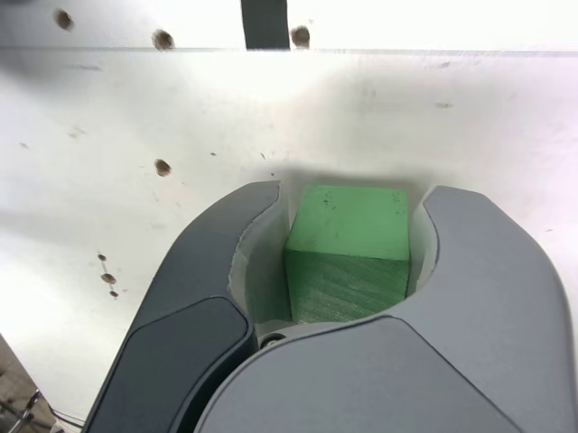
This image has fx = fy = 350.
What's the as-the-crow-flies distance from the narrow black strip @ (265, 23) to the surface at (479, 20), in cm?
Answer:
It comes to 8.4 centimeters.
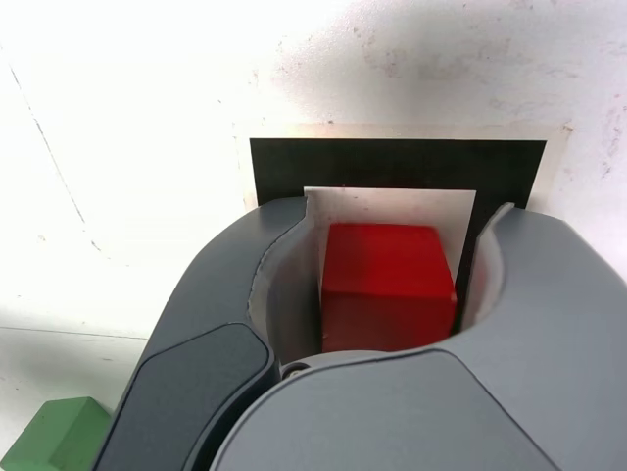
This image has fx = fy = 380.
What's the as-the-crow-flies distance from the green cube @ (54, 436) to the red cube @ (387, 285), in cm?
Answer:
It comes to 23.2 centimeters.
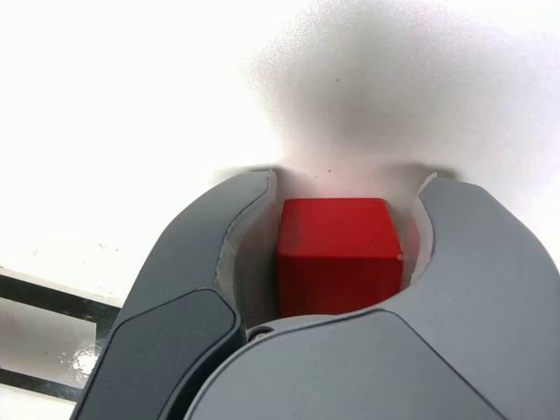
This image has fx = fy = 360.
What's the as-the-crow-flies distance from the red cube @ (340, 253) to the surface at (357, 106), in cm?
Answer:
It comes to 5.4 centimeters.
